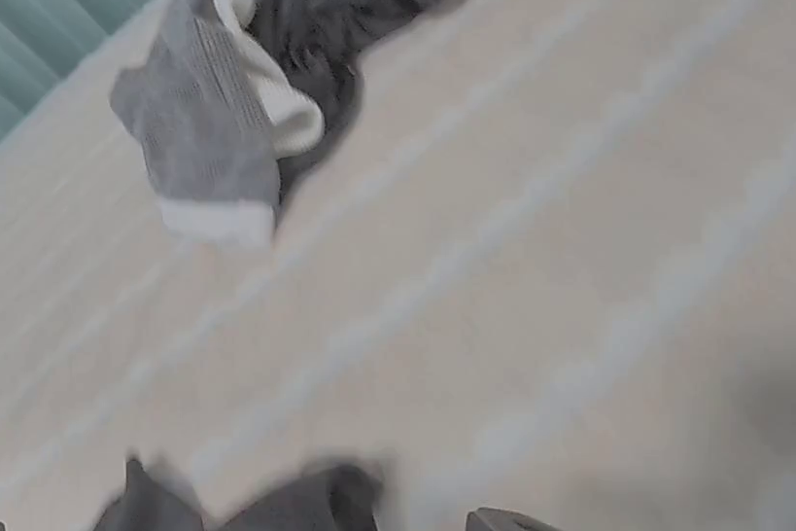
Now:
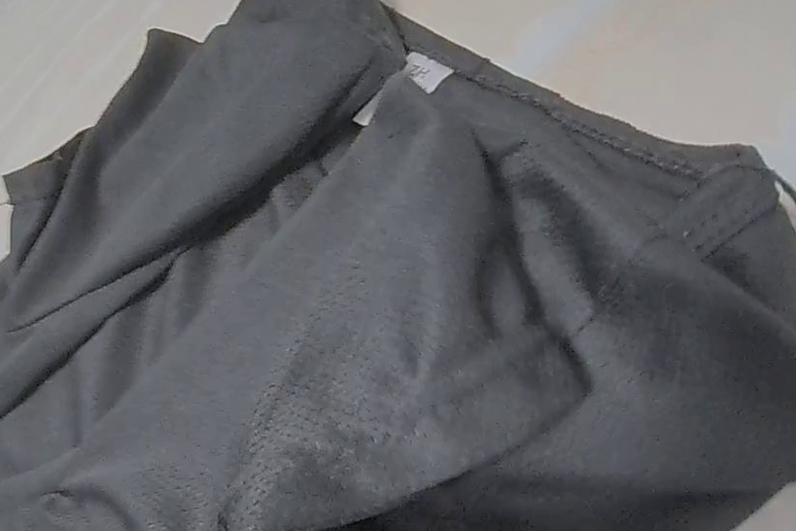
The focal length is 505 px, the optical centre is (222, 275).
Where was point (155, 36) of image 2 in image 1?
[134, 473]
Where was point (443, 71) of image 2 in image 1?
out of view
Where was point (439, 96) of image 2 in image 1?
out of view
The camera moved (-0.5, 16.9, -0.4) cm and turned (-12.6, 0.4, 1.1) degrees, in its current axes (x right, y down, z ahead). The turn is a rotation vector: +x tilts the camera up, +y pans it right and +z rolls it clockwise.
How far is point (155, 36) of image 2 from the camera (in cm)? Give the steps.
Match in image 1: (134, 473)
Lens distortion: too large to triangulate
Depth by eye ≈ 24.3 cm
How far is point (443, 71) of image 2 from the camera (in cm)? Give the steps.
Match in image 1: out of view, so can't triangulate
Depth by eye ≈ 14.8 cm
